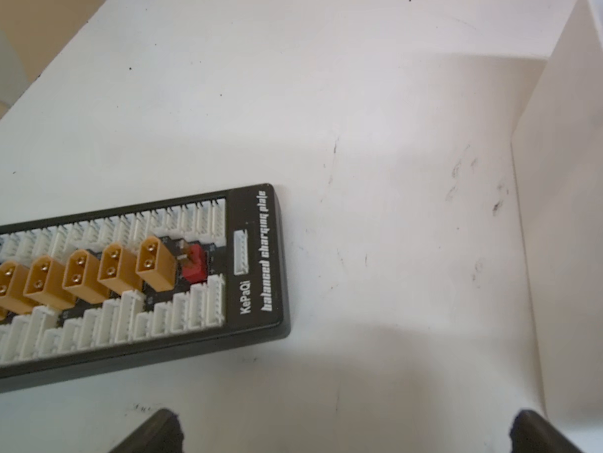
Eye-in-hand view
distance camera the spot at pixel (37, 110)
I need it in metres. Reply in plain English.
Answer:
The z-distance from the camera to the spot at pixel (37, 110) is 0.259 metres.
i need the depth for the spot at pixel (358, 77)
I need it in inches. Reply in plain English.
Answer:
The distance between the lens and the spot at pixel (358, 77) is 9.2 inches.
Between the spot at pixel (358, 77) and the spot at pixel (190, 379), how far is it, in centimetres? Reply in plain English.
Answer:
The spot at pixel (190, 379) and the spot at pixel (358, 77) are 20.0 centimetres apart.
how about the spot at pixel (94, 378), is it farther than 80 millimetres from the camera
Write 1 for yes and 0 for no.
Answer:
1
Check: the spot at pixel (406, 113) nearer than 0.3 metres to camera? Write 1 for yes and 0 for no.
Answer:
1
